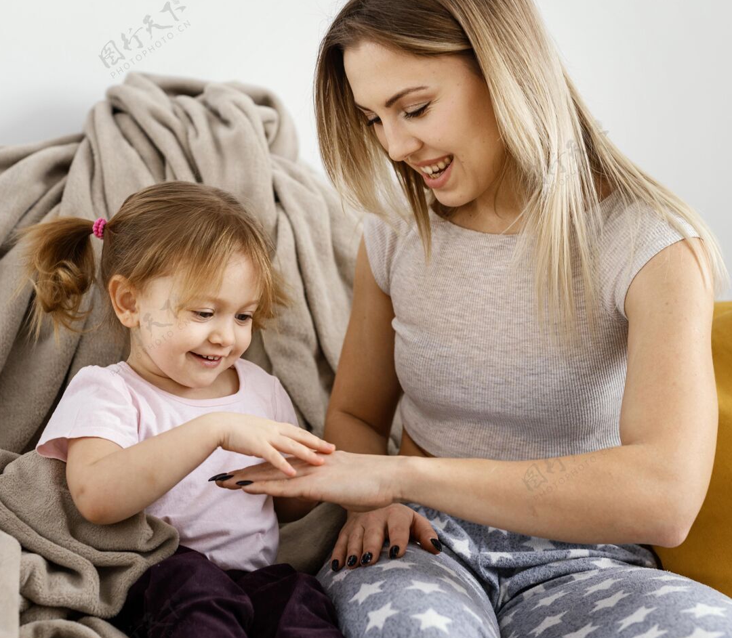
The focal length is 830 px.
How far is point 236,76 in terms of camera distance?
1.82 m

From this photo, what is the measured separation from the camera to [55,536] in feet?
3.21

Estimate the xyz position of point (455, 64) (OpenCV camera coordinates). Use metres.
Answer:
(0.11, -0.32, 1.06)

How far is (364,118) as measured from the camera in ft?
4.10

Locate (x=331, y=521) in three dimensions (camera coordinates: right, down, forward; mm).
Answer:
(-51, 295, 1202)

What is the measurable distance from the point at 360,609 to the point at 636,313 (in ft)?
1.55

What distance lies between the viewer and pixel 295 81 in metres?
1.89

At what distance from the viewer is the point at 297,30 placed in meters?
1.86

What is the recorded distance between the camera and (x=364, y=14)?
1.08 metres

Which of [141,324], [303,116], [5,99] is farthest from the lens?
[303,116]

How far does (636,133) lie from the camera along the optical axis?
203cm

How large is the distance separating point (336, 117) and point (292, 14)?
72 centimetres

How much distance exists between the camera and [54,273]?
119 cm

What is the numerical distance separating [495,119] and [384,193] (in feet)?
0.79

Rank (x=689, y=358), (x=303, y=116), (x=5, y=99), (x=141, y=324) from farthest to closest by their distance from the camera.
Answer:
(x=303, y=116), (x=5, y=99), (x=141, y=324), (x=689, y=358)

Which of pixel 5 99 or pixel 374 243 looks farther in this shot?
pixel 5 99

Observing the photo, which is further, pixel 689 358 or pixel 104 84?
pixel 104 84

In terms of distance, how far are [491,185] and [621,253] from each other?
0.25 m

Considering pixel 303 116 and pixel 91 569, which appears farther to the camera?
pixel 303 116

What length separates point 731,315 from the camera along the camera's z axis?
1304 millimetres

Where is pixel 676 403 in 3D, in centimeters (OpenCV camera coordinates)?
(34, 9, 91)

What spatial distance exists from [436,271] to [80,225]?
20.8 inches

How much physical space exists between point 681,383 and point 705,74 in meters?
1.32
